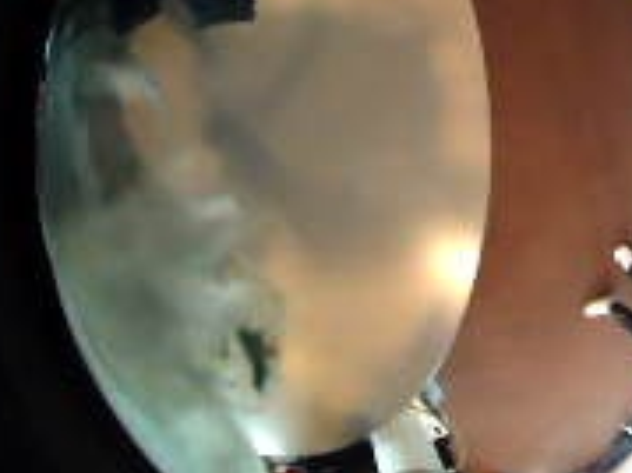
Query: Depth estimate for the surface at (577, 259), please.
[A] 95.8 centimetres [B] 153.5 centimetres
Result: A
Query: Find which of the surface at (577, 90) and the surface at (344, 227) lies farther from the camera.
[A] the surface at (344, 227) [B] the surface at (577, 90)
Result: B
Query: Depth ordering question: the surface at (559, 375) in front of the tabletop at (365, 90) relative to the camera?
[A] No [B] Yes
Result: A
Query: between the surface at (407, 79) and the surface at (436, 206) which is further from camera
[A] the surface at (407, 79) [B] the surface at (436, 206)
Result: B
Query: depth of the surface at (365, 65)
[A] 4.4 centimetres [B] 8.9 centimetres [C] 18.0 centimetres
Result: C
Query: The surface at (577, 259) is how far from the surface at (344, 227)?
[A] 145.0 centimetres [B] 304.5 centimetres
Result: A
